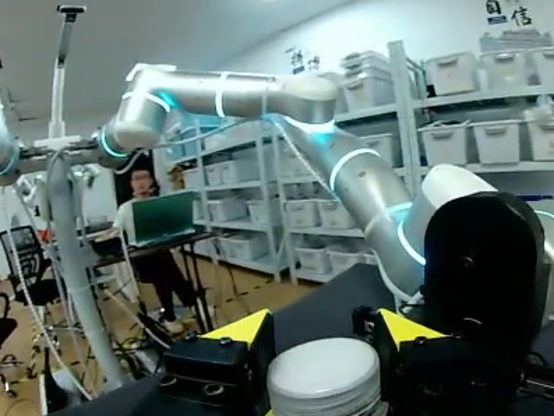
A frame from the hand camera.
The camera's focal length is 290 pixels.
The surface at (544, 151) vs the surface at (94, 98): is the first one nearer the camera? Yes or no? -> yes
closer one? the surface at (289, 7) / the surface at (529, 406) -> The surface at (529, 406) sits closer.
i need the depth for the surface at (367, 235) -> About 37 centimetres.
What distance is the surface at (212, 13) from the camera at? -> That's 239 centimetres.
Please verify whether the lens is less than 450 centimetres from the surface at (173, 306). Yes or no? -> yes
Estimate how far the surface at (367, 235) lies from the surface at (529, 406) in the physical scene. -> I get 30 centimetres.
I need the actual distance from the surface at (544, 151) to the surface at (173, 306), not the on-screen one. -> My estimate is 252 centimetres.
